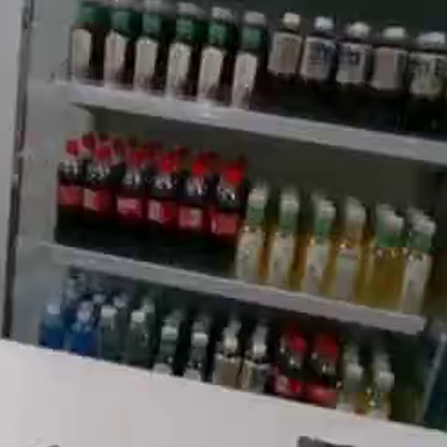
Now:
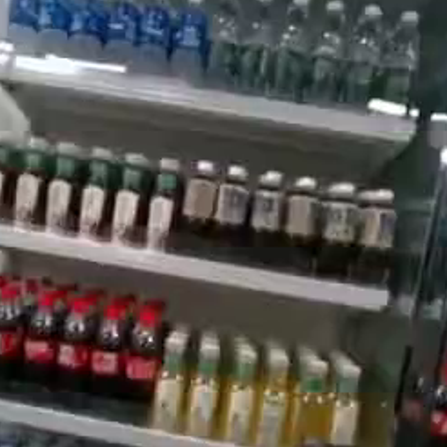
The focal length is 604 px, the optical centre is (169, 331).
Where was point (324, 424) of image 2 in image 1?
[395, 278]
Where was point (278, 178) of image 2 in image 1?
[366, 30]
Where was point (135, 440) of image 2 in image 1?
[217, 289]
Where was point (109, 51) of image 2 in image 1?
out of view
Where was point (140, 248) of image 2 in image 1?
[225, 106]
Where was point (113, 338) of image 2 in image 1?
[198, 196]
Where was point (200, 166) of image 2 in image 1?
[286, 19]
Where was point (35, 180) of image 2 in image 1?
[123, 39]
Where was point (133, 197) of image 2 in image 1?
[218, 53]
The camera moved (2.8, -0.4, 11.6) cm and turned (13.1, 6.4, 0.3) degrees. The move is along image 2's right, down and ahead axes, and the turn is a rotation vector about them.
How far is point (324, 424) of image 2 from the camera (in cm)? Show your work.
Same point in image 1: (395, 278)
Lens distortion: small
With the camera's turn undone = (395, 278) rotated by (-13.1, -6.4, -0.3) degrees = (322, 415)
Shift in y = 415 - 424 = -9 px, too small to triangulate
Depth ≈ 122.1 cm
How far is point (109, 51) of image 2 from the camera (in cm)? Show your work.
Same point in image 1: out of view, so can't triangulate
Depth ≈ 124.1 cm
